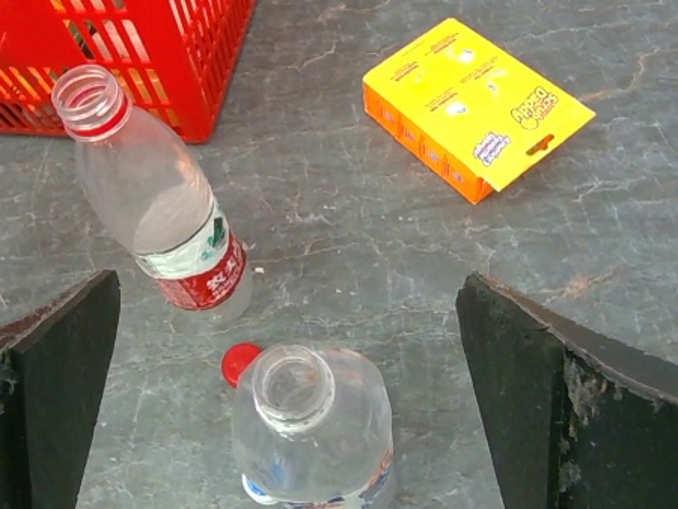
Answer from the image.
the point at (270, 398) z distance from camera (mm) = 222
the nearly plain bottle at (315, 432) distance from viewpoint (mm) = 227
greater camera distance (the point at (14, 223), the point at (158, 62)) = point at (14, 223)
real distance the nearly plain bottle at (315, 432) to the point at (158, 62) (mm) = 301
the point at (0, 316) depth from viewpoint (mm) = 457
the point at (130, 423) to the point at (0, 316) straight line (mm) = 151
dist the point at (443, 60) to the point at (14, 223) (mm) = 396
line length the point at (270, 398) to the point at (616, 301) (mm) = 292
